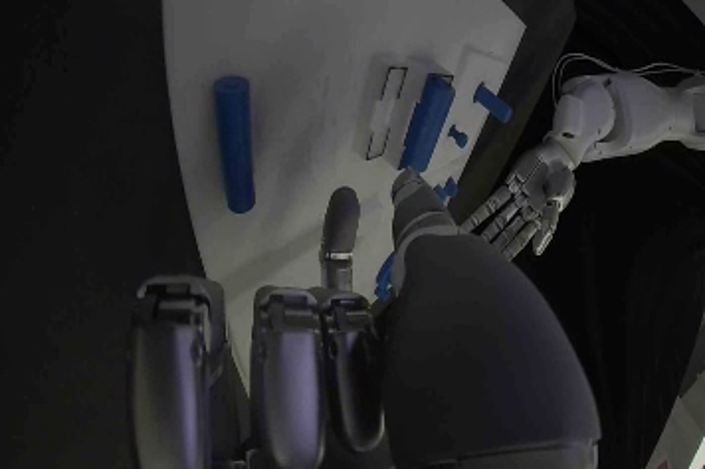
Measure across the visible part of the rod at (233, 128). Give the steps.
True size ~ 5.0 cm
Opposite edges: (230, 76), (239, 212)
Size in pixels = sqrt((239 - 230)**2 + (212 - 76)**2) = 136 px
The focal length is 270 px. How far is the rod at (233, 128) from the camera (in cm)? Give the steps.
Distance from the camera = focal length * true size / size in pixels = 270 * 5.0 / 136 = 9.9 cm
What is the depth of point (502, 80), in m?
0.303
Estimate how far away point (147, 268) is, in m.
0.105
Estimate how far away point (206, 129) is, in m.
0.093
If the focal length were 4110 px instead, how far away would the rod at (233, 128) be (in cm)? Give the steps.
Distance from the camera = focal length * true size / size in pixels = 4110 * 5.0 / 136 = 151.1 cm
